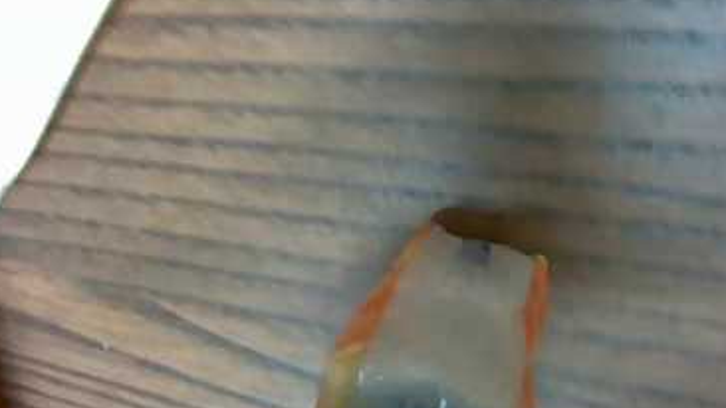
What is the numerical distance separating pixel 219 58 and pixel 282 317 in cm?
5.5

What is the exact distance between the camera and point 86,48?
0.139 m

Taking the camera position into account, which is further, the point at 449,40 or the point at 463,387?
the point at 449,40

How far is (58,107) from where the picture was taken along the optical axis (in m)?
0.143

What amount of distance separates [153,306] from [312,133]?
5.4 cm

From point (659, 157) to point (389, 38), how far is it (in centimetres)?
5.4

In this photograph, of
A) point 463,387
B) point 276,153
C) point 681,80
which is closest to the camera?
point 463,387

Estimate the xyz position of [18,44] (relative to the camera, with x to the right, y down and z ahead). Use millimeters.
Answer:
(-65, -30, 127)

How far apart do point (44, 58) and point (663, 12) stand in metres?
0.116

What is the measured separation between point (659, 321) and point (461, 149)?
0.164ft

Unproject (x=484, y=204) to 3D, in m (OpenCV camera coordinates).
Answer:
(0.024, 0.000, 0.123)

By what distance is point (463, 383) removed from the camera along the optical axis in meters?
0.084

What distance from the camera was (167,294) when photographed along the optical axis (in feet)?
0.471

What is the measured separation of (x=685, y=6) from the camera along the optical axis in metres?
0.110

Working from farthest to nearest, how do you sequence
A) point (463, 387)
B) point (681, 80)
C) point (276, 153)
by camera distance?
1. point (276, 153)
2. point (681, 80)
3. point (463, 387)

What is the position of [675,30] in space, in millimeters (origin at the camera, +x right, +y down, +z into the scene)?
(54, -30, 111)

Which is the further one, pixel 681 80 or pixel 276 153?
pixel 276 153

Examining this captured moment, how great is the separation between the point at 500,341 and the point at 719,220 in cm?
5.1

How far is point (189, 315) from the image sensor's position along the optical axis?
14.3 cm

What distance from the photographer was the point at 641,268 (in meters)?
0.118

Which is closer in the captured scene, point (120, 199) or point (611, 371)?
point (611, 371)

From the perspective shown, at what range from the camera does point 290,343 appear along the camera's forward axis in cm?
13.8

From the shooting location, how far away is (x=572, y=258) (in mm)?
121
